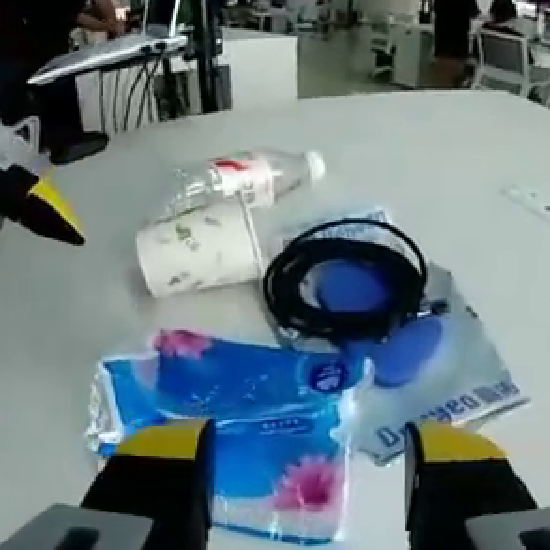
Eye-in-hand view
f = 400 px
To find the open laptop in a copy of this photo rotated 180 degrees, should you look on the right or left?

Right.

To push the open laptop off the farther of the photo's left and right edges, which side of it do I poke, right or left?

Left.

After rotating this photo by 180 degrees, is the cup to the right or left of the blue-and-white packet located at (443, 368)?

Right.

If you average the pixel positions of the tissue pack and the blue-and-white packet located at (443, 368), is the result to the left or right of the blue-and-white packet located at (443, 368)?

Left.

Suppose the blue-and-white packet located at (443, 368) and the open laptop were shifted, keeping their distances from the camera, so it looked straight through both. Which would be at the back, the open laptop or the blue-and-white packet located at (443, 368)?

The open laptop.

